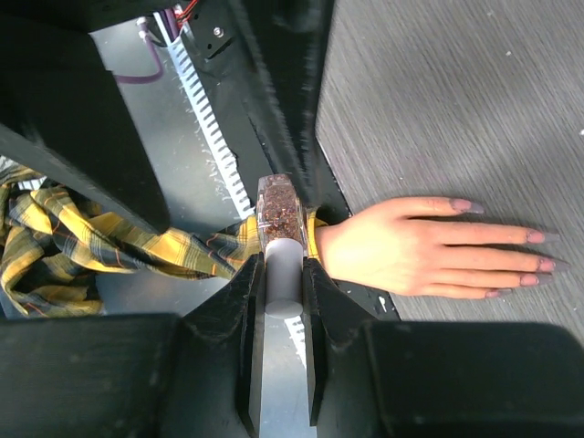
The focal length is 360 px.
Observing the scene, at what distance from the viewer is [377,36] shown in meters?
0.32

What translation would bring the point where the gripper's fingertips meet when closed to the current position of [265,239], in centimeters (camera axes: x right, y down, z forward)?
(-0.9, -0.9, 0.2)

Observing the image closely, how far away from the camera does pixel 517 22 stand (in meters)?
0.27

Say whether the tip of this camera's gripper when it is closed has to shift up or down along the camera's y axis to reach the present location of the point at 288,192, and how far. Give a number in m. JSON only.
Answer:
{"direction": "up", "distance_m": 0.029}

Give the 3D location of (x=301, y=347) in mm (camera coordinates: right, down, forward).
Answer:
(9, 147, 406)

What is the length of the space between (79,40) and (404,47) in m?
0.27

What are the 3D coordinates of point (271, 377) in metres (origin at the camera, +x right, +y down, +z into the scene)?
(-0.027, 0.194, 0.436)

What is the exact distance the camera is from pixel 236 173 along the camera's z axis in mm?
417

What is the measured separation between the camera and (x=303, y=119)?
3.77 inches

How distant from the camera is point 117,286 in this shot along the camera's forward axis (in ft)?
1.86

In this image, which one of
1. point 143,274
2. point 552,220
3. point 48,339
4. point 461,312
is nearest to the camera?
point 48,339

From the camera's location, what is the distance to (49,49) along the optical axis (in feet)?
0.36

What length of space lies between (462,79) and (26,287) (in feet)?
1.93

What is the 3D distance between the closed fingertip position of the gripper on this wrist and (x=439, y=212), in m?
0.19

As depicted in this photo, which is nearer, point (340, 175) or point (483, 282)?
point (483, 282)

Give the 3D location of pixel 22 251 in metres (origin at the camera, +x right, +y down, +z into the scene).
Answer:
(-0.383, 0.046, 0.499)

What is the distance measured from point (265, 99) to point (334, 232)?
24.8 centimetres

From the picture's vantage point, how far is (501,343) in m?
0.03

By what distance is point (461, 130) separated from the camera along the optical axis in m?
0.29

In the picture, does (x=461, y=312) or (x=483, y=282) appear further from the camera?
(x=461, y=312)

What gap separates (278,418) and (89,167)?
0.42 meters

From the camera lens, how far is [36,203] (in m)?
0.49

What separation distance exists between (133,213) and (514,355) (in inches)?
5.01

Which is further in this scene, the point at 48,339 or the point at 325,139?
the point at 325,139

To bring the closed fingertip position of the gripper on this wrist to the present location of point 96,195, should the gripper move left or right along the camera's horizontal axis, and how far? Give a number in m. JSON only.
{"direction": "left", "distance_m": 0.064}

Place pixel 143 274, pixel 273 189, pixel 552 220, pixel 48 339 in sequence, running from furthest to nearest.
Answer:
pixel 143 274
pixel 552 220
pixel 273 189
pixel 48 339
